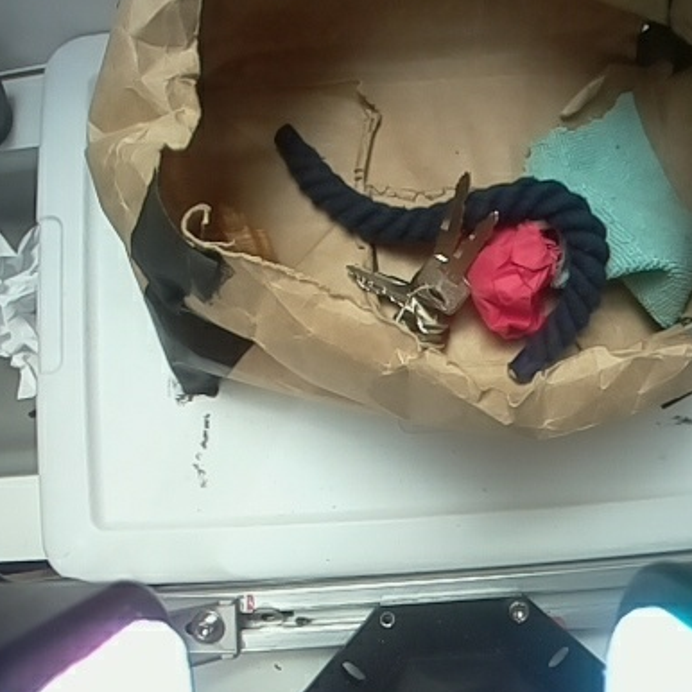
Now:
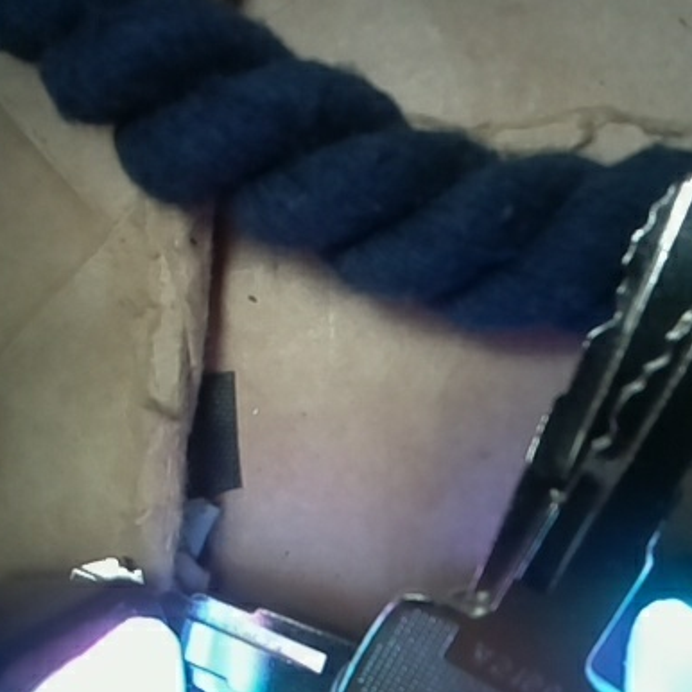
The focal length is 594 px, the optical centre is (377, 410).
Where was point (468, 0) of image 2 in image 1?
[411, 174]
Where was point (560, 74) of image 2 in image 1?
[431, 187]
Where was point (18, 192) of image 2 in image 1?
[316, 217]
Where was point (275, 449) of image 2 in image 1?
[382, 267]
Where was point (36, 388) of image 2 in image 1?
[326, 258]
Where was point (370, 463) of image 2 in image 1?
[404, 266]
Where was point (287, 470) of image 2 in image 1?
[386, 271]
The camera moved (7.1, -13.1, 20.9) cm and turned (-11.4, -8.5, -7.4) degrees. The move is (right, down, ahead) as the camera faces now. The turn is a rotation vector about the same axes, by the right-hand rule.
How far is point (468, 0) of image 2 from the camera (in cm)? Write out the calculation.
Same point in image 1: (411, 174)
Lens distortion: too large to triangulate
Depth by eye ≈ 5.8 cm
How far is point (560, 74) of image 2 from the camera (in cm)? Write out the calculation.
Same point in image 1: (431, 187)
Lens distortion: too large to triangulate
Depth by eye ≈ 5.7 cm
